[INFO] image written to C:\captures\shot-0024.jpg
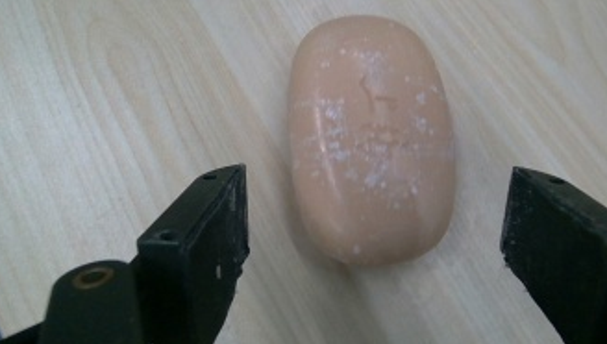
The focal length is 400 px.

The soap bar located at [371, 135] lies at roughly 131mm from the camera.
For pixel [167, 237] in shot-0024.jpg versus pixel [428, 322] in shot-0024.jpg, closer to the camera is pixel [167, 237] in shot-0024.jpg.
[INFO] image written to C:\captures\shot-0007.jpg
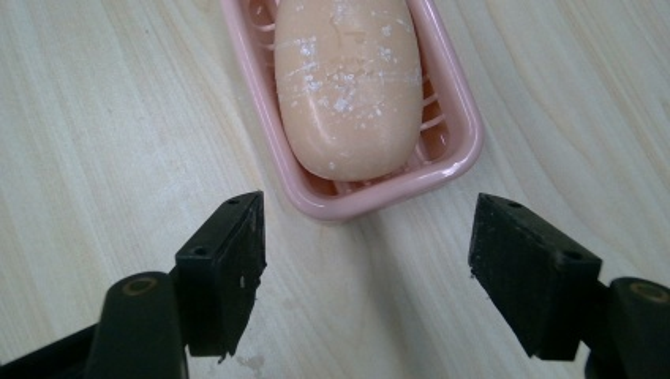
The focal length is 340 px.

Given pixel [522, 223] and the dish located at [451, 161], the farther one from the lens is the dish located at [451, 161].
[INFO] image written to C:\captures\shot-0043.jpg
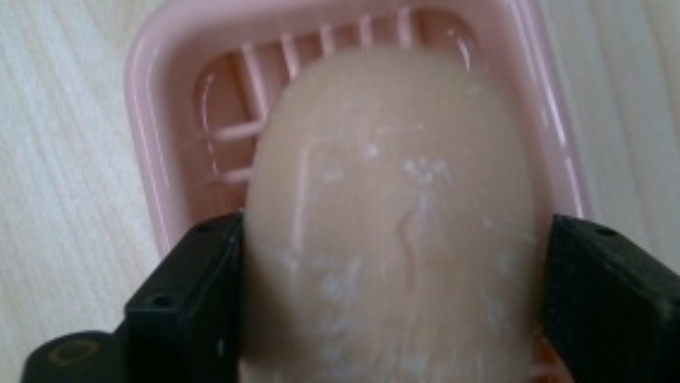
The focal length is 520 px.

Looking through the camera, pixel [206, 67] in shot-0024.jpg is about 162mm away.
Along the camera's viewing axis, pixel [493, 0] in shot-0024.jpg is 174mm out.
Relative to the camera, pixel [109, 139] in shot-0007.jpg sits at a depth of 173mm.
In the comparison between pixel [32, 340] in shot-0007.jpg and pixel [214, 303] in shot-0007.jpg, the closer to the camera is pixel [214, 303] in shot-0007.jpg.
